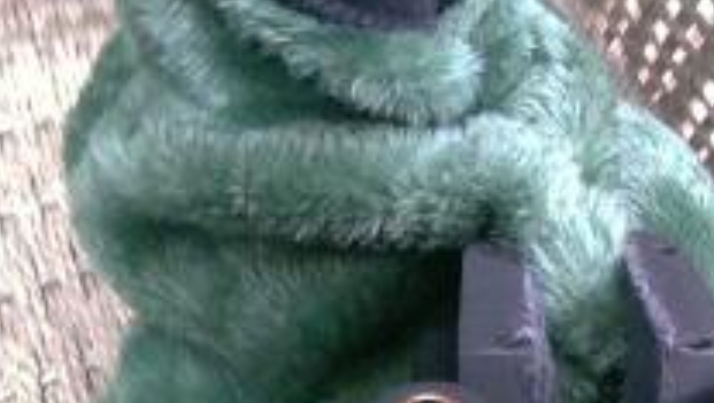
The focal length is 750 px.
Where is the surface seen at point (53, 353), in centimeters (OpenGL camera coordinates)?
(-7.7, -4.0, -21.0)

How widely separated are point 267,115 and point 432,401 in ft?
0.143

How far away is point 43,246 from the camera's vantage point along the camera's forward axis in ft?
0.738

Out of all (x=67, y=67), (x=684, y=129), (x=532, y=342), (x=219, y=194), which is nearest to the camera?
(x=532, y=342)

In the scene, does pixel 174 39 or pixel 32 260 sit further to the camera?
pixel 32 260

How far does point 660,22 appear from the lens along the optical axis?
0.716 ft

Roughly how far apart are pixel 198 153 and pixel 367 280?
26 mm

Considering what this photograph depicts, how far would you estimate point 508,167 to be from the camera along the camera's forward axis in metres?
0.094

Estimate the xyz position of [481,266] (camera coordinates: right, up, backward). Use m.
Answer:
(0.016, -0.008, -0.092)

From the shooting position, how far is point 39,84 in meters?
0.251

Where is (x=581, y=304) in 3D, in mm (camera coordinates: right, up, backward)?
(28, -13, -91)

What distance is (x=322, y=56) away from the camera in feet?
0.308

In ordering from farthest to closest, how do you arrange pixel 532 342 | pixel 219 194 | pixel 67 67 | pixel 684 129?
pixel 67 67, pixel 684 129, pixel 219 194, pixel 532 342

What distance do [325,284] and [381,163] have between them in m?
0.018

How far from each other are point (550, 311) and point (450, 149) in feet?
0.079

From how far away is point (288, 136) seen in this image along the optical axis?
0.316 feet

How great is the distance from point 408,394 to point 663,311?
0.030 m

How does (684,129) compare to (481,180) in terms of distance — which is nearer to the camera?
(481,180)

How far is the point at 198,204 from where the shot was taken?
0.100 meters

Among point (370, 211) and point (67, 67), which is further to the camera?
point (67, 67)

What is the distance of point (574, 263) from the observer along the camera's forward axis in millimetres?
93

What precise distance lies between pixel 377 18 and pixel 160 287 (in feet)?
0.156

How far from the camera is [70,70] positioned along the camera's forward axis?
25.3 cm
